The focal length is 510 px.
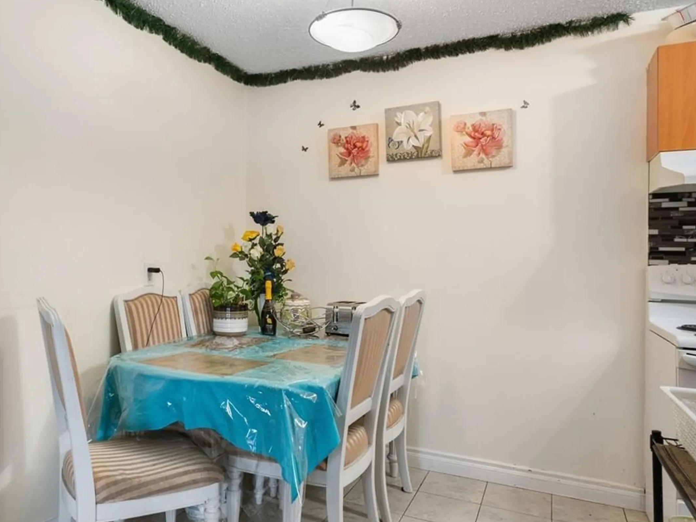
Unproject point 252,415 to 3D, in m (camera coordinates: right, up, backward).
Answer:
(-0.32, -0.52, -1.60)

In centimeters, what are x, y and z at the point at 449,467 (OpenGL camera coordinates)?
(57, -121, -294)

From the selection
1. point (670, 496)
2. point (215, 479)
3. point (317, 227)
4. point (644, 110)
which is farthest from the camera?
point (317, 227)

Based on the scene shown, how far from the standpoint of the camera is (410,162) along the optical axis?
3.14 m

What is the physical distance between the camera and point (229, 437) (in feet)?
5.26

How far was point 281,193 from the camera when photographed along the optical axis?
344cm

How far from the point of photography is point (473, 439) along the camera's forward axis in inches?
115

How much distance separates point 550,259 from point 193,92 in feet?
7.17

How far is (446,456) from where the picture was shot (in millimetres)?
2954

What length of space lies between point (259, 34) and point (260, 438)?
2.26m

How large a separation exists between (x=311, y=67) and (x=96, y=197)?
1.71 metres

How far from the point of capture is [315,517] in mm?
2322

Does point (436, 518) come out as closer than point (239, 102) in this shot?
Yes

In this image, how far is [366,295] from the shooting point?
3.17 metres

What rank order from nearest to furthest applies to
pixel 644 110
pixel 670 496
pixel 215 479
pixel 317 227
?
pixel 215 479 → pixel 670 496 → pixel 644 110 → pixel 317 227

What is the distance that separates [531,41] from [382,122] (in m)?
0.84

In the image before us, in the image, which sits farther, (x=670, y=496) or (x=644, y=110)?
(x=644, y=110)

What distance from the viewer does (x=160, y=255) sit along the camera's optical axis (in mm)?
2643

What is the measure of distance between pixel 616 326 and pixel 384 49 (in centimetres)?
195

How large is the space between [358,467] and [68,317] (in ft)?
4.51

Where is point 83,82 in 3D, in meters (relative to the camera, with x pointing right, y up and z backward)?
(-1.19, 0.79, -2.21)

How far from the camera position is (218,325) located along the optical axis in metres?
2.41

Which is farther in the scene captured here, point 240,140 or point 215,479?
point 240,140
